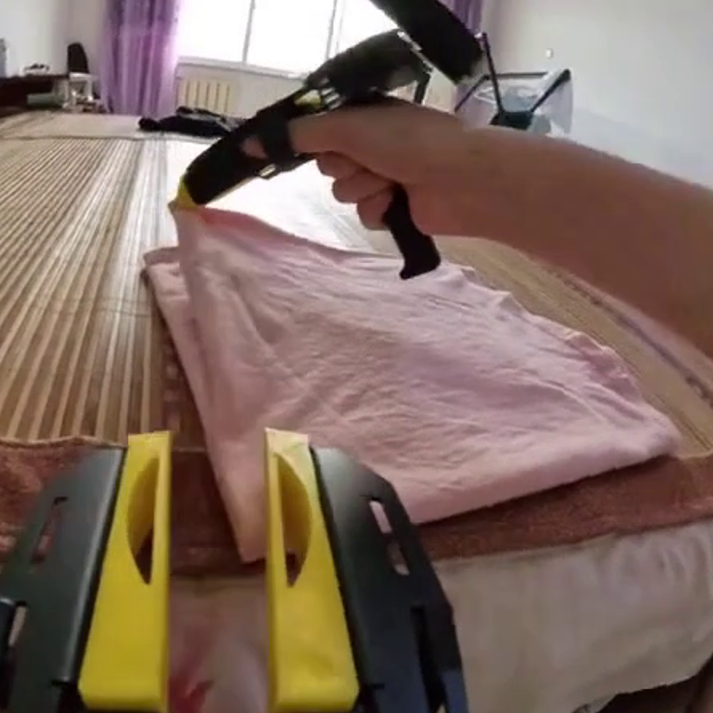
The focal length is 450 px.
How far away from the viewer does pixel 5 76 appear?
80.75 inches

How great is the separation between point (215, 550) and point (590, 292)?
0.936 m

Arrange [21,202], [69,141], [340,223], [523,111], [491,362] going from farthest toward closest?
[523,111] → [69,141] → [340,223] → [21,202] → [491,362]

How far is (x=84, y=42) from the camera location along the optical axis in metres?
3.586

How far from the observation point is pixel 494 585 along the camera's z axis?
0.261 metres

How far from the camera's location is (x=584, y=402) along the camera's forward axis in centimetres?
43.1

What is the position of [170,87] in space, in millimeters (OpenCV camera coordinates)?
(-1698, -2889, 4093)

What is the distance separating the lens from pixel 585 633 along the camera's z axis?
28.8 centimetres

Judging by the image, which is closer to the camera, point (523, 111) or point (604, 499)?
point (604, 499)

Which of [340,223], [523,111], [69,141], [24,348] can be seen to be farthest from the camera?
[523,111]

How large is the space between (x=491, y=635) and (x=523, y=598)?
0.033 meters

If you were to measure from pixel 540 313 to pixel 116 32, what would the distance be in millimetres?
5050

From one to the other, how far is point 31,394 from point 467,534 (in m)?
0.295

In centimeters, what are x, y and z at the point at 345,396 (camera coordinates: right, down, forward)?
(-0.7, 2.7, 31.3)

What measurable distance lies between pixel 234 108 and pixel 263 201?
462.6cm

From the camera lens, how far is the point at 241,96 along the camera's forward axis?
15.083ft

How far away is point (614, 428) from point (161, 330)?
16.62 inches

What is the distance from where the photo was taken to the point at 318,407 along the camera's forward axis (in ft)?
0.965

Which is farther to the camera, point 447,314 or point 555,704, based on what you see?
point 447,314

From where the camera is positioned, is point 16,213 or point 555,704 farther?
point 16,213

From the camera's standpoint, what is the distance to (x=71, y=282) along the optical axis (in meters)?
0.384

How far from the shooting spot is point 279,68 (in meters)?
4.712

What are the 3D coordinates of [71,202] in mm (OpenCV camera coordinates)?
(-429, -265, 608)
